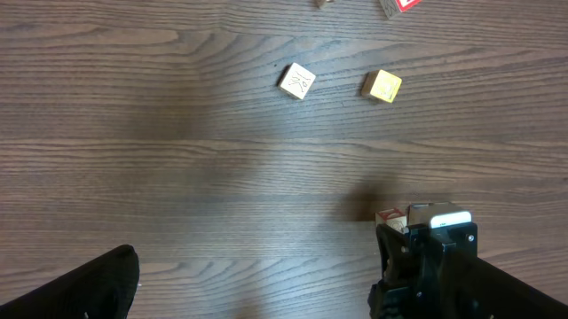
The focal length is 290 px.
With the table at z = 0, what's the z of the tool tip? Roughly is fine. 27cm
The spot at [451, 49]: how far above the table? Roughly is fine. 0cm
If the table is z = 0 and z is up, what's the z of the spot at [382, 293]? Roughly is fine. 13cm
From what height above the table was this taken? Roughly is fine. 35cm
